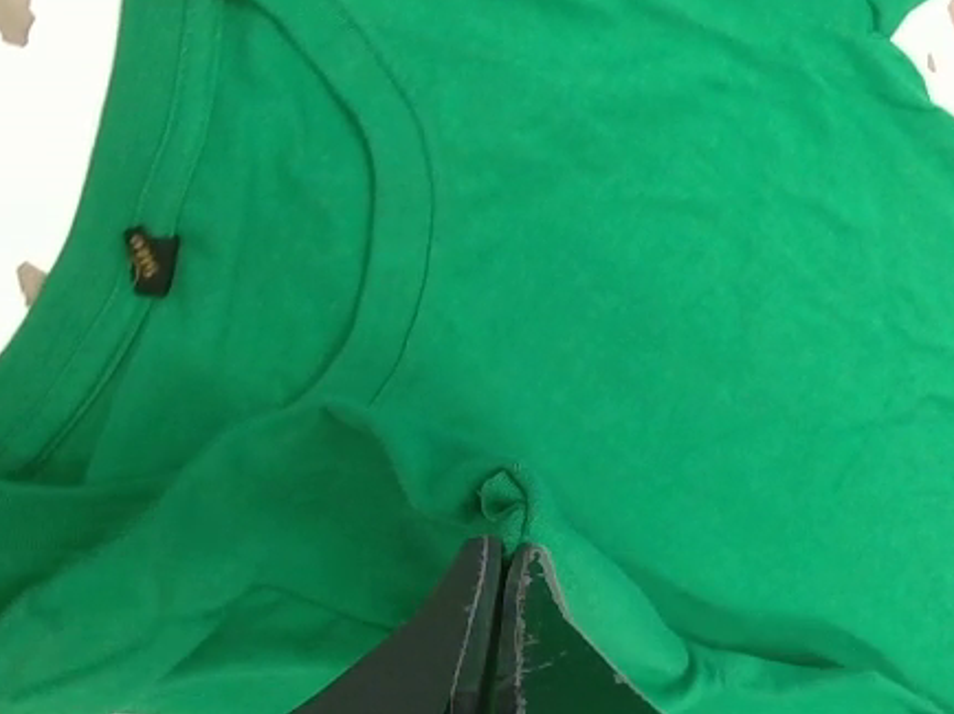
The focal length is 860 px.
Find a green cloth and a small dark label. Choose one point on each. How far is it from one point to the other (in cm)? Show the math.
Green cloth: pixel (594, 251), depth ≈ 30.2 cm
Small dark label: pixel (150, 255), depth ≈ 22.9 cm
Offset in the image plane ≈ 12.4 cm
Depth offset = 30.2 - 22.9 = 7.3 cm
Total distance = sqrt(offset in the image plane^2 + depth offset^2) = sqrt(12.4^2 + 7.3^2) = 14.4 cm
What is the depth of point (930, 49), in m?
0.37
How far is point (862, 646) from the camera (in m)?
0.39
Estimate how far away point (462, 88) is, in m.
0.27
